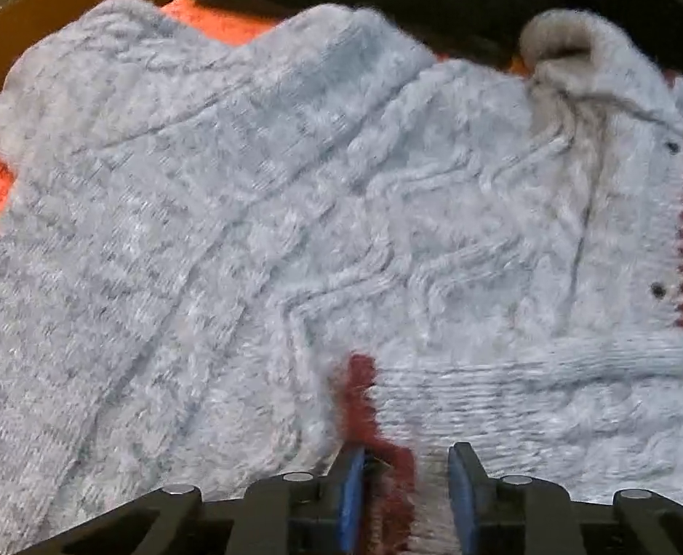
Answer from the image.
What distance separates the surface at (262, 225) from the camera?
Answer:
8.6 in.
closer to camera: the surface at (452, 194) or the surface at (551, 477)?
Answer:
The surface at (551, 477).
how far is it the surface at (26, 529) to the surface at (325, 521)
Answer:
4.2 in.
Estimate the camera's range to the surface at (26, 529).
Answer:
5.1 in.
I need to know if the surface at (502, 300) is closer than 20 in to the camera. Reply YES or NO.
Answer:
YES.
closer one? the surface at (126, 146) / the surface at (325, 521)
Answer:
The surface at (325, 521).
